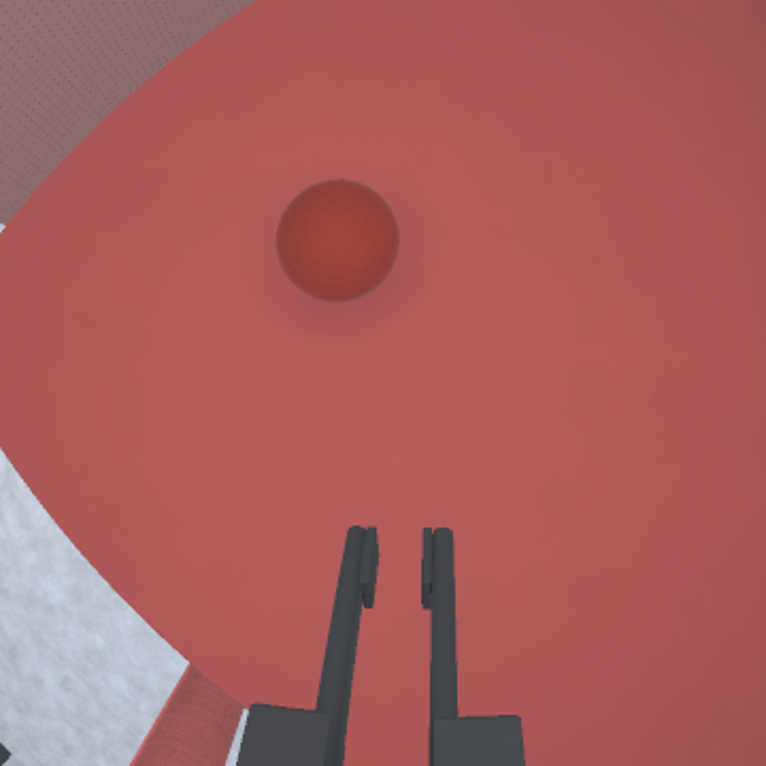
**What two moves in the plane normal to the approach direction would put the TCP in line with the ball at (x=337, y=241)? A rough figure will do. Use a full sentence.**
Pointing the fingers straight at the ball at (x=337, y=241) calls for a shift of 4 centimeters to the left and 4 centimeters up.

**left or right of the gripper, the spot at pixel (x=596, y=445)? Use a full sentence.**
To line up with the spot at pixel (x=596, y=445), the gripper must shift right.

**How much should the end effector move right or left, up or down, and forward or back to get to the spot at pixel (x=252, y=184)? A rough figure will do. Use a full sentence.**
The arm brings its fingertips to the spot at pixel (x=252, y=184) by translating the gripper 11 centimeters to the left, 7 centimeters up and 23 centimeters forward.

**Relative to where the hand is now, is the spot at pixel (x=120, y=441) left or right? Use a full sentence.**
In this image, the spot at pixel (x=120, y=441) sits on the gripper's left.

